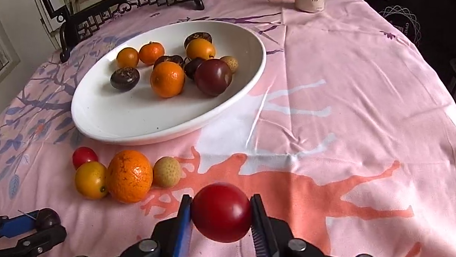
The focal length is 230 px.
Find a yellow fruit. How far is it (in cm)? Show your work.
Pixel: (166, 169)
Endpoints: (167, 156), (167, 187)
Span in pixels = 187 - 156 = 31 px
True span ≈ 2.6 cm
Distance = focal length × true span / span in pixels = 230 × 2.6 / 31 = 19.3 cm
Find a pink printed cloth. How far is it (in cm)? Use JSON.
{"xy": [353, 142], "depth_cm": 19.1}
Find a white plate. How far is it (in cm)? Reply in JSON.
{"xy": [137, 116], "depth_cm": 25.4}
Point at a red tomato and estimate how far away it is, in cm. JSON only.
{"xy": [221, 209], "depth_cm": 10.8}
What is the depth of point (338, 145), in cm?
19.3
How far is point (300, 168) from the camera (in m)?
0.18
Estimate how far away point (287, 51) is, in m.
0.30
